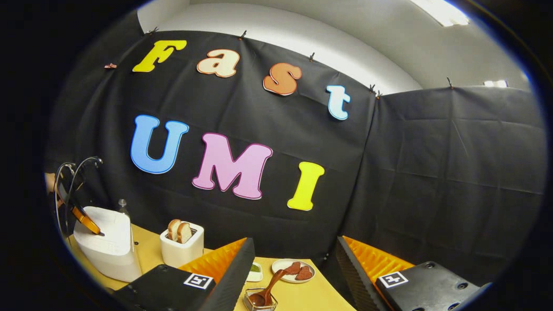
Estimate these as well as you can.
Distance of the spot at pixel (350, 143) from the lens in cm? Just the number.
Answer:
101.5
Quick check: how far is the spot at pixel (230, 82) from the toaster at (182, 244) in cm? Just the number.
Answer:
88.9
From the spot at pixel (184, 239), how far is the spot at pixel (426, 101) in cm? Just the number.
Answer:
149.6
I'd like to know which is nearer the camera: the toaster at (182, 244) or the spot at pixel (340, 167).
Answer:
toaster at (182, 244)
